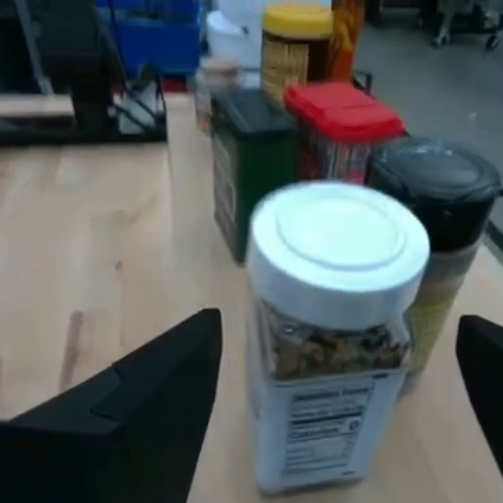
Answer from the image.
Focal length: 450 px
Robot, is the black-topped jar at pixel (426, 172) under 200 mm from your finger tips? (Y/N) Y.
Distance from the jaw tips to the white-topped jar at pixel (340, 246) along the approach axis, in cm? Still 0.5 cm.
